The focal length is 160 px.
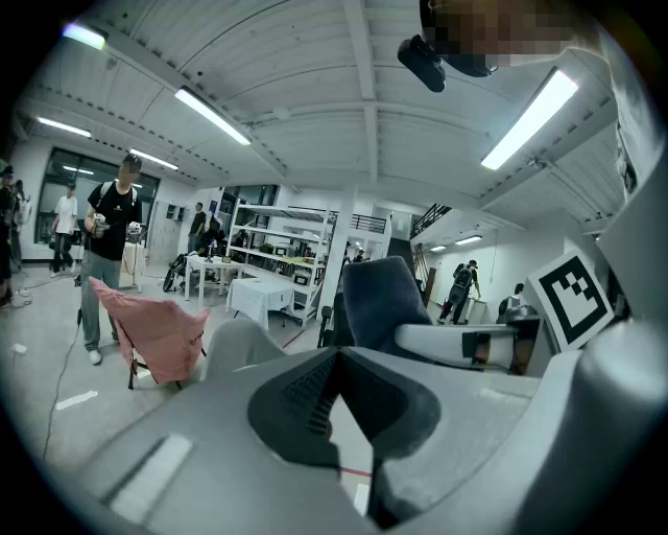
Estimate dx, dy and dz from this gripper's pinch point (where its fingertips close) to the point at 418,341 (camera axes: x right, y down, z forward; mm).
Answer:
(66, 11, 15)

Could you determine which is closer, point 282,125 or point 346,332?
point 346,332

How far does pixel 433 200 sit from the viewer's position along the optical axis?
2397mm

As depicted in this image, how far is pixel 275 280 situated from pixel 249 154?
2.53m

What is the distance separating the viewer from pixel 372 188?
8.672 feet

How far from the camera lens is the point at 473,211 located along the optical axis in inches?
89.11

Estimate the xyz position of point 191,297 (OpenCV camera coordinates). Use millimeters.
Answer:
(-2558, 498, 2215)

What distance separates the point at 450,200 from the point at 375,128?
6.365ft

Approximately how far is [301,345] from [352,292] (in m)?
2.05

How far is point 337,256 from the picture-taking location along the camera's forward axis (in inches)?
109.34

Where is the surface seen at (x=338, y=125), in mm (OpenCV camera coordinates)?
(43, -1835, 1606)

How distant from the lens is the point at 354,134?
67.54 inches

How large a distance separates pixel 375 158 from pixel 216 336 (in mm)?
2515

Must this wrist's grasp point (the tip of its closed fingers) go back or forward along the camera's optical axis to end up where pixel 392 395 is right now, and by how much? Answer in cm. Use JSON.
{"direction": "back", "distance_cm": 4.4}

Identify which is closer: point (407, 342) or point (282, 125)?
point (407, 342)

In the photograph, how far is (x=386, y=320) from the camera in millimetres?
150

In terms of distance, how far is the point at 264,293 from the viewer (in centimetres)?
169.1

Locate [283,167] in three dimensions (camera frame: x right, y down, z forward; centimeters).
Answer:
(-107.6, -210.9, 285.6)

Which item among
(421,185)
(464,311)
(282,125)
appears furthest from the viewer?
(464,311)

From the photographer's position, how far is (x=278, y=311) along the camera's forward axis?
2742 mm

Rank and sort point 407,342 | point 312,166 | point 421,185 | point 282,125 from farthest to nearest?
point 312,166 > point 421,185 > point 282,125 > point 407,342

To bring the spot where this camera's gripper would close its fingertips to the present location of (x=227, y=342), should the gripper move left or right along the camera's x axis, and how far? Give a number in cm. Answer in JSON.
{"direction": "left", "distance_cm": 53.2}

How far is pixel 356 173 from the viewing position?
2653mm

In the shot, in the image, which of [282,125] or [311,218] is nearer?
[282,125]

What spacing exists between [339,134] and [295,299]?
2768 millimetres

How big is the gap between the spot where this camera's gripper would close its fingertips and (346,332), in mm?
1069

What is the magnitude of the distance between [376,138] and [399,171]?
3.333 ft
